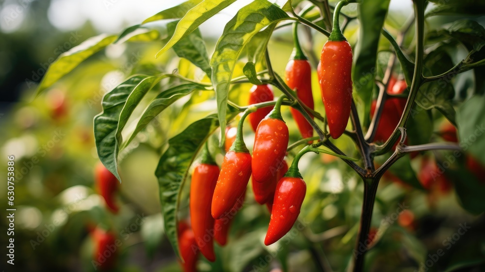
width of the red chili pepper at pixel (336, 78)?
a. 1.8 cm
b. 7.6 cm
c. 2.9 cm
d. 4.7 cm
a
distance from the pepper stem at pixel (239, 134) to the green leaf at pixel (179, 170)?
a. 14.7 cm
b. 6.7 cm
b
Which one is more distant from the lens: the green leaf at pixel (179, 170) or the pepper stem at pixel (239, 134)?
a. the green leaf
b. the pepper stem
a
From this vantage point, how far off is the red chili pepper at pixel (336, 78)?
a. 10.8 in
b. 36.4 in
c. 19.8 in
a
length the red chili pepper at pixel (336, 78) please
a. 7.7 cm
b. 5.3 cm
a
